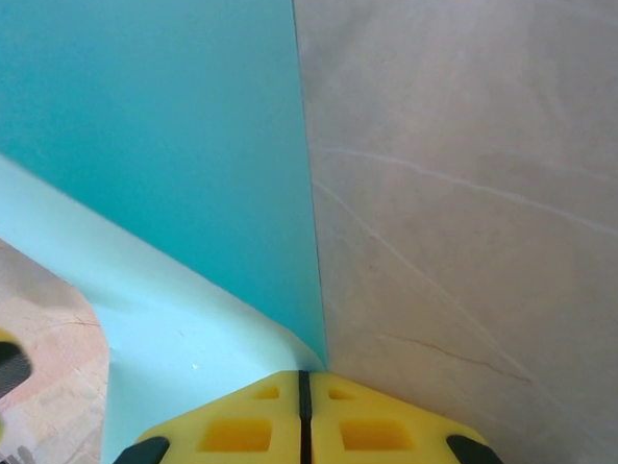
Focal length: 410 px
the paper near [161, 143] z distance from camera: 8.7 cm
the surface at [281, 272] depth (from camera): 8.2 cm
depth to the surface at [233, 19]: 6.7 cm
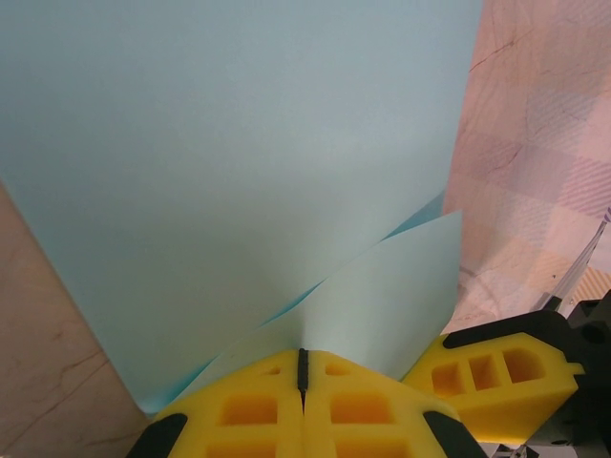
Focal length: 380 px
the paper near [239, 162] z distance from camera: 5.9 cm
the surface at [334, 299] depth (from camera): 9.4 cm
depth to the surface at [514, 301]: 28.1 cm
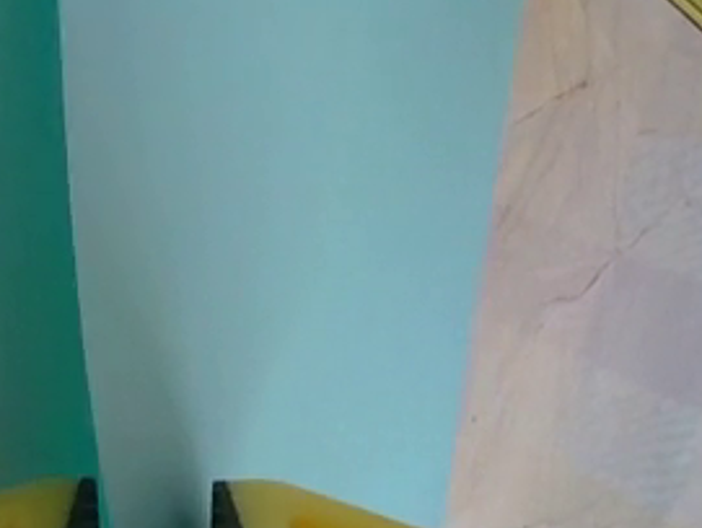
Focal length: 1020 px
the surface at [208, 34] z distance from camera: 9.5 cm
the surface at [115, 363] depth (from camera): 9.9 cm
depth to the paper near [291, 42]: 10.6 cm
